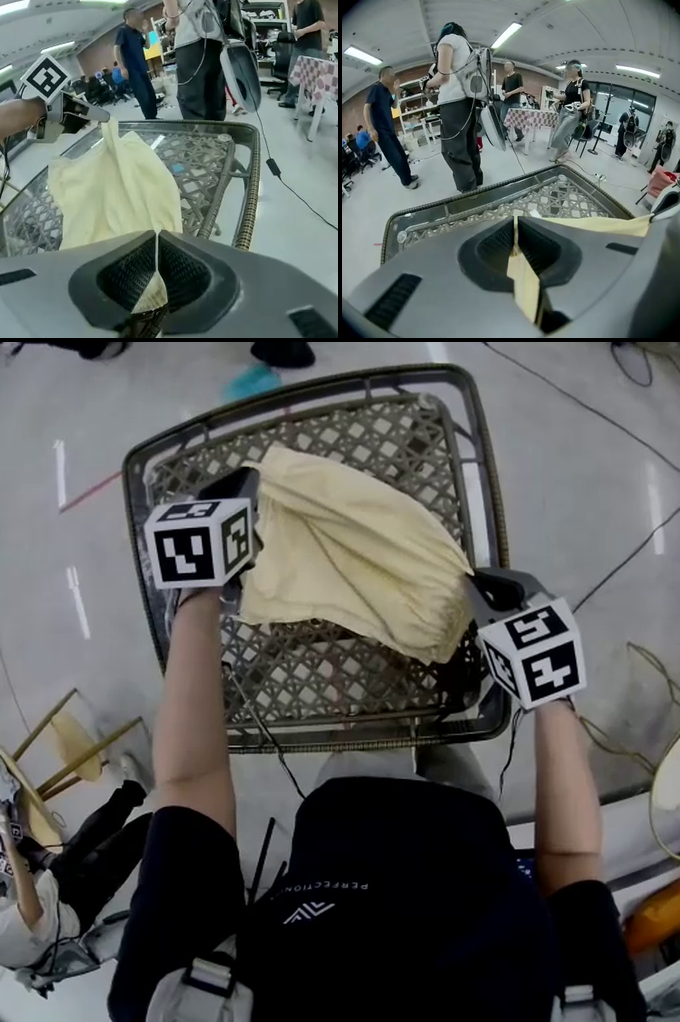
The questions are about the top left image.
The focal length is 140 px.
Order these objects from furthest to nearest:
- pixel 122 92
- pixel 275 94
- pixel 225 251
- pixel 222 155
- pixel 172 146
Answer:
pixel 122 92 → pixel 275 94 → pixel 172 146 → pixel 222 155 → pixel 225 251

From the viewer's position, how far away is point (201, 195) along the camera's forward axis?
223mm

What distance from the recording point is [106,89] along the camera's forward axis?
397.0cm

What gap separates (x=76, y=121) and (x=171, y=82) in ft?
11.67

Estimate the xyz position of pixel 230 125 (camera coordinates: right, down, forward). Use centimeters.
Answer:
(16.0, -11.2, 33.5)

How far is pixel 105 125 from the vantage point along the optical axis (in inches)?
11.33

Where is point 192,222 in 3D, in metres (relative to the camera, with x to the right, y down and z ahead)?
(0.034, 0.077, 0.193)

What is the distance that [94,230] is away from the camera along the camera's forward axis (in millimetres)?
183

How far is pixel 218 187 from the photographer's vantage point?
0.23 m

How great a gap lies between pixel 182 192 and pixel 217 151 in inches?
4.95

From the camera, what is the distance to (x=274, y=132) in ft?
4.35

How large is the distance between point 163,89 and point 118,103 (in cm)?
157.8

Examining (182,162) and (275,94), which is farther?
(275,94)

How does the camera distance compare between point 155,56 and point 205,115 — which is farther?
point 155,56

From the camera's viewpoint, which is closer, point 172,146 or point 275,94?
point 172,146

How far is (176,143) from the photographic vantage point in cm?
34.7

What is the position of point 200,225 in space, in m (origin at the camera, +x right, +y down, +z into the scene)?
(0.045, 0.080, 0.186)

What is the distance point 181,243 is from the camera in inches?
3.49

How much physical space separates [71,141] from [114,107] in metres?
1.67

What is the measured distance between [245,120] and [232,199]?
1800 millimetres

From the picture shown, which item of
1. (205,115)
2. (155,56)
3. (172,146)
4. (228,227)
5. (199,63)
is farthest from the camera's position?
(155,56)

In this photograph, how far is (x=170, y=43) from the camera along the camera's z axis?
286.0 cm

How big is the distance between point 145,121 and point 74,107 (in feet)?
0.92
